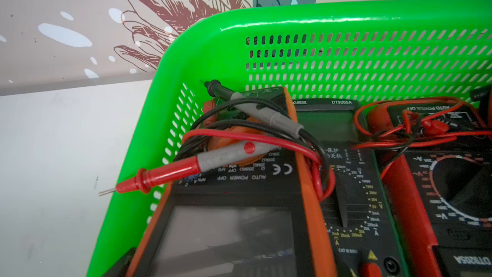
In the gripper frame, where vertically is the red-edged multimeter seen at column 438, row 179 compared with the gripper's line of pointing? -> up: 0.3 cm
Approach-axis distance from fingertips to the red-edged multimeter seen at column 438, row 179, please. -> 5.6 cm
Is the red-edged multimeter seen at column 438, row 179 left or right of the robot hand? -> right
